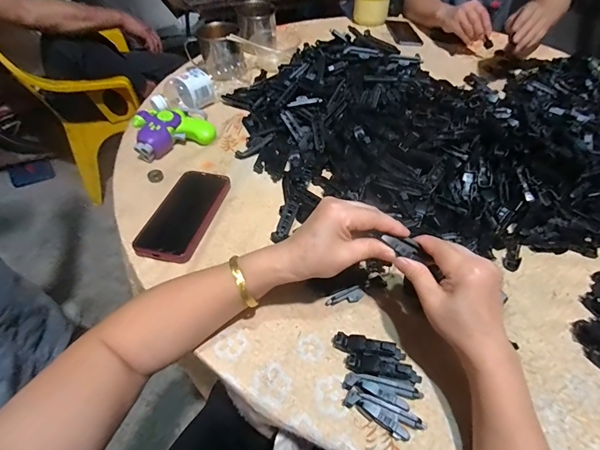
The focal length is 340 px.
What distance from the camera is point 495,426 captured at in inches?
10.52

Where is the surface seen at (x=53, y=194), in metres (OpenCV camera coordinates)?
(-1.071, -0.134, 1.520)

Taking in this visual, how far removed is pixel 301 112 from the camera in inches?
23.43

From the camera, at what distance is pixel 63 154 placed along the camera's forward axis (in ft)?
5.341

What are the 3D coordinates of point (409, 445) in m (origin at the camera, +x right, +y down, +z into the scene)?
(0.102, 0.205, 0.312)

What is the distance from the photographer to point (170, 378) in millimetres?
1025

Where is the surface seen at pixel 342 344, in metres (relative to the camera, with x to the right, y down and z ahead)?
(0.047, 0.129, 0.364)

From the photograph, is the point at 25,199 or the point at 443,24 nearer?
the point at 443,24

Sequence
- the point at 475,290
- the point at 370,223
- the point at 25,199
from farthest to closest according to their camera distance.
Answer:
the point at 25,199
the point at 370,223
the point at 475,290

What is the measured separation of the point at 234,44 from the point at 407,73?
35.6 cm

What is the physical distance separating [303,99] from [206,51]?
11.43 inches

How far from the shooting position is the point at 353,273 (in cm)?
43.5

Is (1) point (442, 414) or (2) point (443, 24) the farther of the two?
(2) point (443, 24)

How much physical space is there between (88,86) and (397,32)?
0.999 meters

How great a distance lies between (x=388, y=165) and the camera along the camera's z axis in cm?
46.5

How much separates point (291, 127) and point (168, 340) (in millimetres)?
391

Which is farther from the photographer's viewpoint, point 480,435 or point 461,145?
point 461,145

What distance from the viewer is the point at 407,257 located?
0.328 metres

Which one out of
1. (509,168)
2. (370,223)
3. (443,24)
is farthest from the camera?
(443,24)

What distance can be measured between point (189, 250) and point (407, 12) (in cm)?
98.4

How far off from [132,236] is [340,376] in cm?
31.5

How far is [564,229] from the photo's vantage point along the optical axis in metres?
0.443

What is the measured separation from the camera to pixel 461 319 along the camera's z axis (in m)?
0.278
